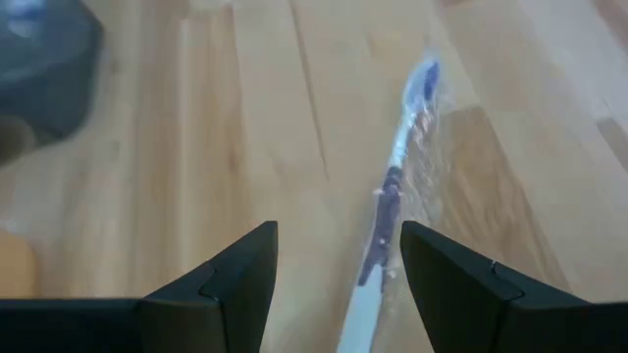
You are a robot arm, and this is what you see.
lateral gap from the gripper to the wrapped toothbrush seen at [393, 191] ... Right by 2.9 cm.
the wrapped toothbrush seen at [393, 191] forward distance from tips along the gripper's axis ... 5.4 cm.
